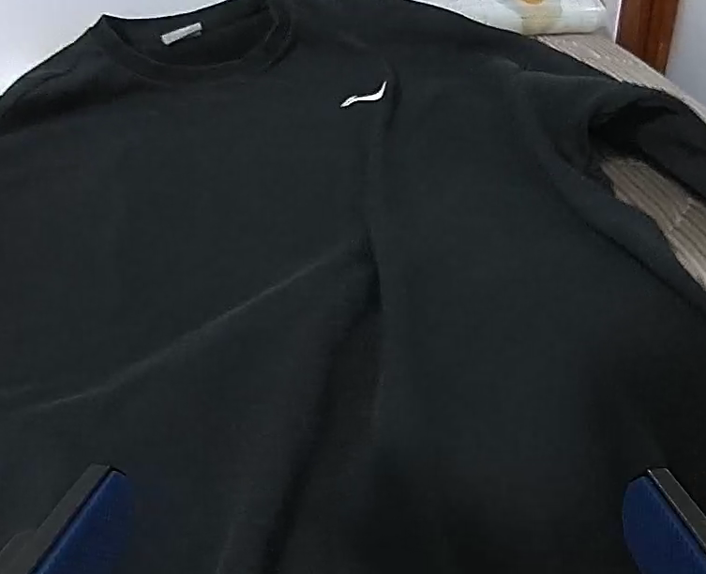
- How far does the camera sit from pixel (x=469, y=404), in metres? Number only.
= 0.241
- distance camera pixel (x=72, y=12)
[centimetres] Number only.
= 46.9
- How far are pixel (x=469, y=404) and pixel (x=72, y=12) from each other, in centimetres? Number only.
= 50.4
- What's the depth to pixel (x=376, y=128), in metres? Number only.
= 0.406
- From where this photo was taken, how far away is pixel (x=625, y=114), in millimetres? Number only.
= 335
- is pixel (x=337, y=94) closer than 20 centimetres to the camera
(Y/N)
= N.
